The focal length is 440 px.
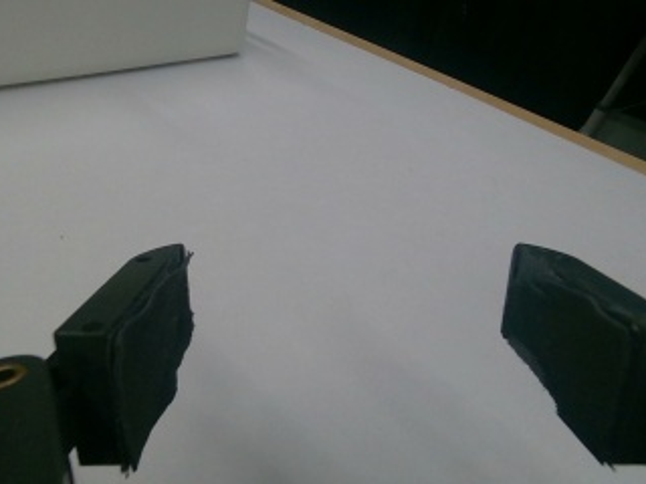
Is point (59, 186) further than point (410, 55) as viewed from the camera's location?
No

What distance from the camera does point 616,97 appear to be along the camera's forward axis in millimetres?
1436

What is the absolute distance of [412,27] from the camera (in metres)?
1.450

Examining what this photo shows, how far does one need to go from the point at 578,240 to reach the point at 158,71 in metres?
0.324

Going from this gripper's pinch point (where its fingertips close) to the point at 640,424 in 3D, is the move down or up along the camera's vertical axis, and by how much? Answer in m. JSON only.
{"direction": "down", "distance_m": 0.022}

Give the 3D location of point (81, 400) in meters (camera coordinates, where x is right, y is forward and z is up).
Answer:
(-0.035, 0.062, -0.023)

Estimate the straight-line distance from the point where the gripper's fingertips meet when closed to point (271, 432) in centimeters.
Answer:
6.9

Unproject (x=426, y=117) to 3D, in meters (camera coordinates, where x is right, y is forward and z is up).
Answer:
(0.088, 0.375, 0.105)

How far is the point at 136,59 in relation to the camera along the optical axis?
32.8 centimetres

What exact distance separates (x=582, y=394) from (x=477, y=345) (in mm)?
119

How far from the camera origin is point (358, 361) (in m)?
0.173

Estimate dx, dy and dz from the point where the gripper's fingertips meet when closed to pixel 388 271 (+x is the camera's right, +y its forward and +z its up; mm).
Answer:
(27, 105, -8)

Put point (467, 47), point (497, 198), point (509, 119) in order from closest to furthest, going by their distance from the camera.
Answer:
1. point (497, 198)
2. point (509, 119)
3. point (467, 47)

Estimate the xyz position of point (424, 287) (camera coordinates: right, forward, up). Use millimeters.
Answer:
(49, 214, -22)

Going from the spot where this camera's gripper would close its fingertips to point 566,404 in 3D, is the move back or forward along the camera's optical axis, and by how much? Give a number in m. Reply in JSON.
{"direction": "back", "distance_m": 0.032}

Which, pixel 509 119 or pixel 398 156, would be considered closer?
pixel 398 156

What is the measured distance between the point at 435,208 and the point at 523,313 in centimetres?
18.2

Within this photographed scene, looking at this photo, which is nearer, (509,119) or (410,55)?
(509,119)

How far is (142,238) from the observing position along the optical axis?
0.655 feet

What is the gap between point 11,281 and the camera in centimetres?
16.7

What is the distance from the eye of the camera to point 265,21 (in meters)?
0.503

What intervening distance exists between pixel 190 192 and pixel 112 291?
0.551 ft

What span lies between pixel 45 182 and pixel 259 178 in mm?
111

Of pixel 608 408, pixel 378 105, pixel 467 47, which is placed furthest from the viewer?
pixel 467 47

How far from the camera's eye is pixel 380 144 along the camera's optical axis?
0.321 m

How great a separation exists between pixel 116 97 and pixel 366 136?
178mm

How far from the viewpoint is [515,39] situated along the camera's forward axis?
1.753m
